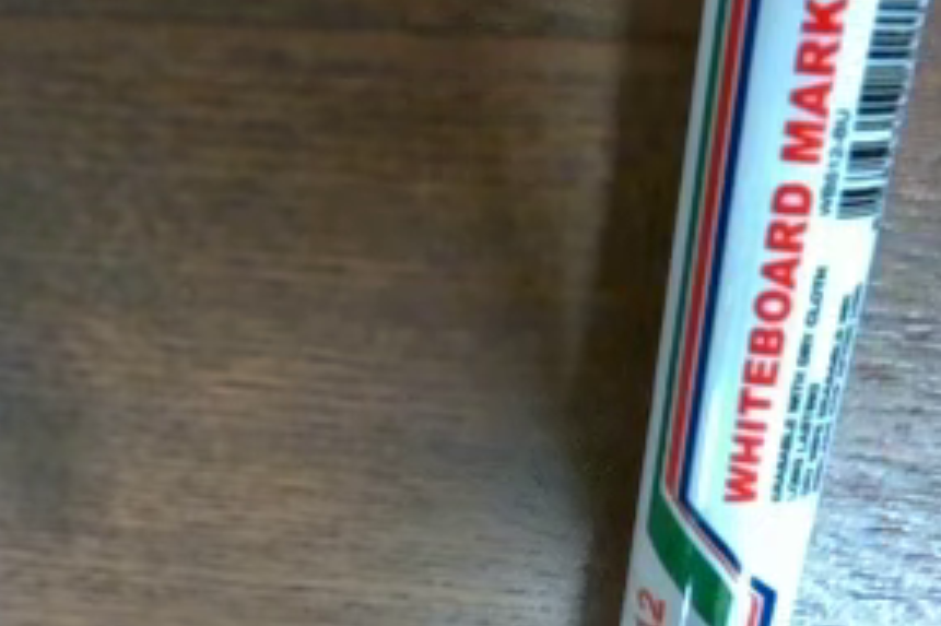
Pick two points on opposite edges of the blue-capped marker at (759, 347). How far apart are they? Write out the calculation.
Actual span ≈ 1.5 cm
Opposite edges: (664, 327), (847, 367)
Apparent span = sqrt((847 - 664)^2 + (367 - 327)^2) = 187 px
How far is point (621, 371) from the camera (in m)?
0.101
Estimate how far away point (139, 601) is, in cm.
11.5
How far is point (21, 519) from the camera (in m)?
0.112
